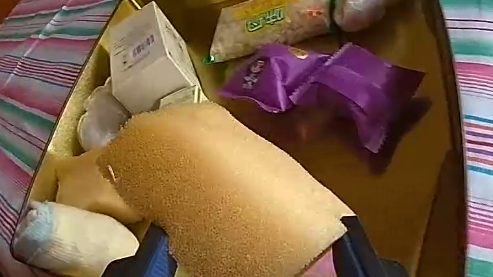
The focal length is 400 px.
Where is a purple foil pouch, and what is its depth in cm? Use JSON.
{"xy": [268, 79], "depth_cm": 24.4}
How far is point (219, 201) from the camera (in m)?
0.10
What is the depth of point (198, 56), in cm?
34.1
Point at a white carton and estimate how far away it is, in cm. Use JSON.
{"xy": [149, 58], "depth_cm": 27.2}
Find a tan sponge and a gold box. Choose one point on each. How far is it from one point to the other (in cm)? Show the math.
Tan sponge: pixel (243, 216), depth ≈ 9.9 cm
Gold box: pixel (406, 196), depth ≈ 20.0 cm
Gap in the image plane ≈ 8.5 cm
Depth gap = 20.0 - 9.9 = 10.1 cm
Straight-line distance = sqrt(gap in the image plane^2 + depth gap^2) = sqrt(8.5^2 + 10.1^2) = 13.2 cm
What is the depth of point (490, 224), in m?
0.17
